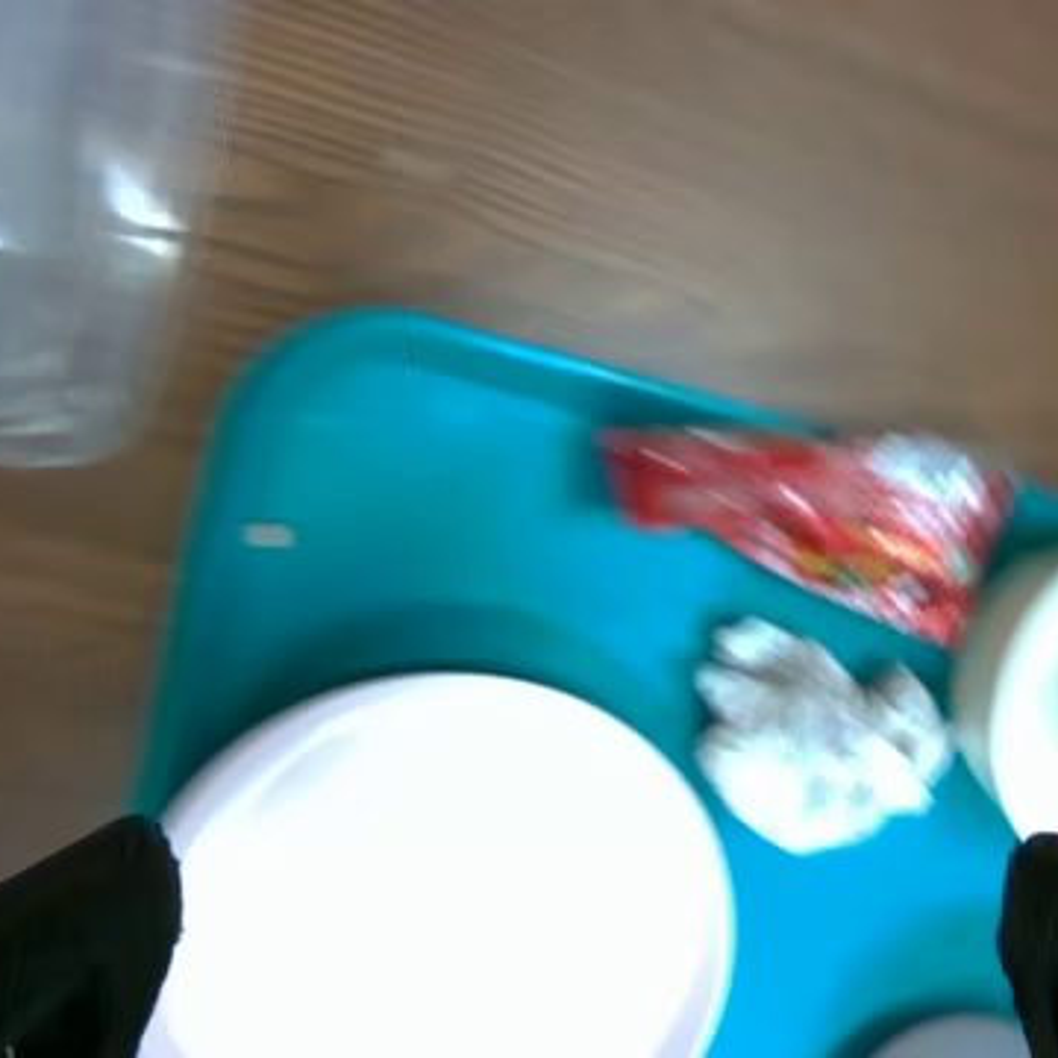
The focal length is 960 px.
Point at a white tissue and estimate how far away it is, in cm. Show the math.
Pixel: (821, 753)
Endpoints: (711, 713), (931, 788)
Size in the image = √((931 − 711)² + (788 − 713)²) = 232 px
Physical size ≈ 7.9 cm
Distance from the camera = focal length × physical size ÷ size in the image = 960 × 7.9 ÷ 232 = 32.7 cm
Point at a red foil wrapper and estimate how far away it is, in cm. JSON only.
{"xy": [868, 515], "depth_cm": 30.0}
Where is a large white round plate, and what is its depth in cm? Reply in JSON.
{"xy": [451, 850], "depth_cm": 30.7}
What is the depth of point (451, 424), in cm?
29.4
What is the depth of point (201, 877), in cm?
29.1
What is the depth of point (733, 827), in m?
0.33
